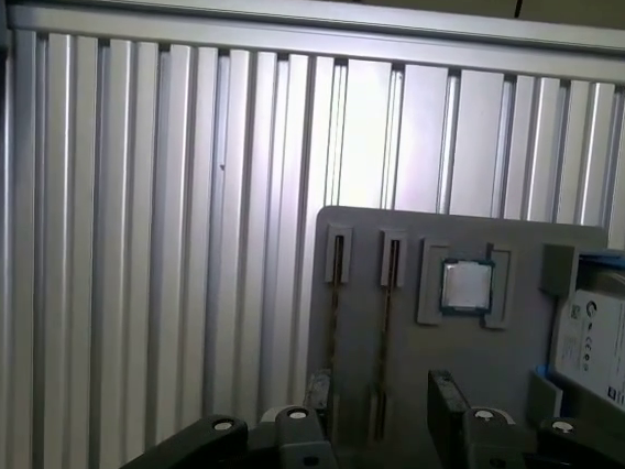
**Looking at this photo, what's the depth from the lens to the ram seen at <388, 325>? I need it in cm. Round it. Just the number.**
30

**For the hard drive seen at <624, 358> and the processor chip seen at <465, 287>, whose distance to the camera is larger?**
processor chip

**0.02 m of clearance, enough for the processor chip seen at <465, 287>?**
No

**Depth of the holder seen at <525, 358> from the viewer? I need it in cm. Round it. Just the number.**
31

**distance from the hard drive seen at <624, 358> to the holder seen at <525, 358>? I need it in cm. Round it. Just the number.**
8

